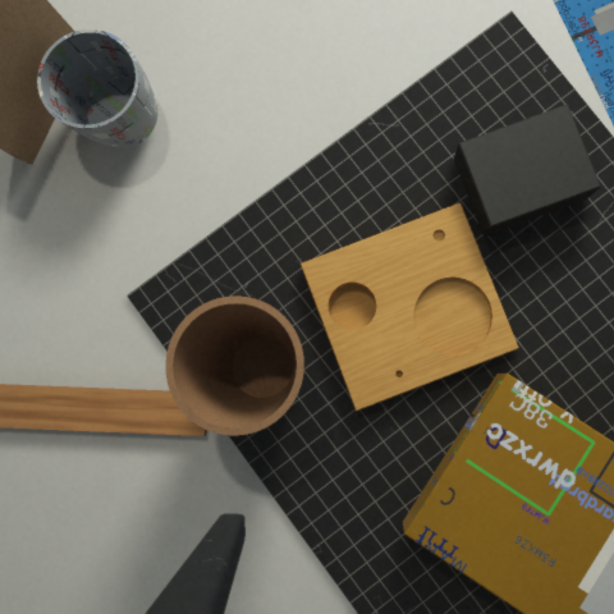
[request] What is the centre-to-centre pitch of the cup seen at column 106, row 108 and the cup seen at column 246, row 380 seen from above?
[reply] 7.0 inches
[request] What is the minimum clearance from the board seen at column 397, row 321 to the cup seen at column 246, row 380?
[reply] 0.8 inches
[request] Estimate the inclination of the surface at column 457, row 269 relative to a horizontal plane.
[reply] 0 deg
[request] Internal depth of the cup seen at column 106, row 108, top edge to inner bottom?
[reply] 2.1 inches
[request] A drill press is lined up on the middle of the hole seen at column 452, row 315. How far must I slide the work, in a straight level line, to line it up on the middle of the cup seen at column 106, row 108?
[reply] 9.3 inches
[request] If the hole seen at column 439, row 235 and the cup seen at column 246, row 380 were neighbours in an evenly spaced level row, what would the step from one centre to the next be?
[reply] 5.0 inches
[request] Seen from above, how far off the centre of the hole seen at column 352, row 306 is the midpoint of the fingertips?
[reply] 3.1 inches
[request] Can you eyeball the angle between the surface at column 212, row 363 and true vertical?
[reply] 8 deg
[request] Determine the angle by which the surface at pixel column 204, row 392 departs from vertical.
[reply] 8 deg
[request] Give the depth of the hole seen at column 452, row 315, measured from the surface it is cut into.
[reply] 0.2 inches
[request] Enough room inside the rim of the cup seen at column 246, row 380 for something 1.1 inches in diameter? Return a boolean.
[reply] True
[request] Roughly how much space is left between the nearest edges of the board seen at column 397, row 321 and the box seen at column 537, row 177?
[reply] 0.3 inches
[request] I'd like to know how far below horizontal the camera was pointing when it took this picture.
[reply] 83 deg
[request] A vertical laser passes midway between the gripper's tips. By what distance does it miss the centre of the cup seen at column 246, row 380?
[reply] 3.8 inches
